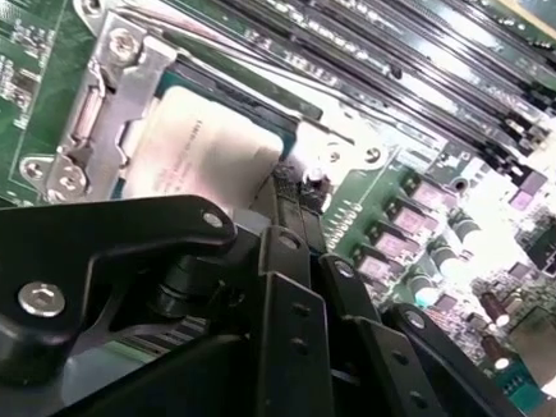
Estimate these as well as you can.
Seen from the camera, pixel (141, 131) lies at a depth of 150 millimeters.
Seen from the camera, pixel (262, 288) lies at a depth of 94 millimeters.
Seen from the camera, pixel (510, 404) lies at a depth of 100 millimeters.
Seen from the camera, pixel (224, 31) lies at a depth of 144 millimeters.
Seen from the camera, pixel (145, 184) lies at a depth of 158 millimeters.
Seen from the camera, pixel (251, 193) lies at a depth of 162 millimeters.
